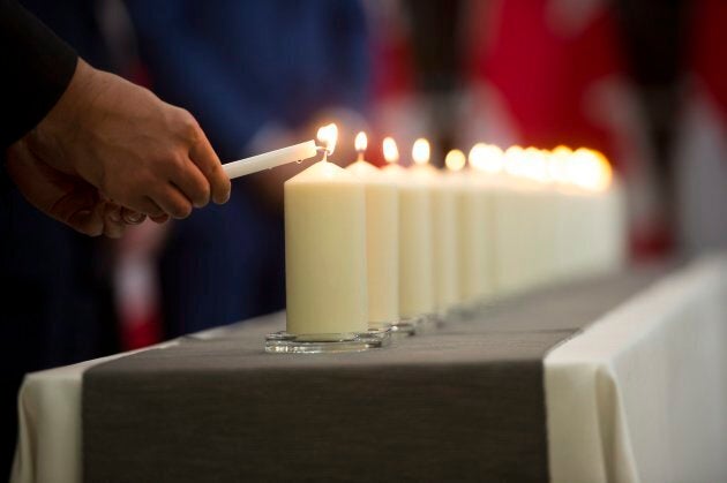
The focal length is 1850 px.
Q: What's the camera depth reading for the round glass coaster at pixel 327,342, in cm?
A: 157
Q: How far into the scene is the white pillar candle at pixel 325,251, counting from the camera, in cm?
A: 158
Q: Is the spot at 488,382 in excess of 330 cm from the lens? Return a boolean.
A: False
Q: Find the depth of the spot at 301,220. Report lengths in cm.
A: 158
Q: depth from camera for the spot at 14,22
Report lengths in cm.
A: 150
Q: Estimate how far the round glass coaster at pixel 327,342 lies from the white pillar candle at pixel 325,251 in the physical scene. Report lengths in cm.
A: 8
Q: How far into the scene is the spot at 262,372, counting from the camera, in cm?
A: 148
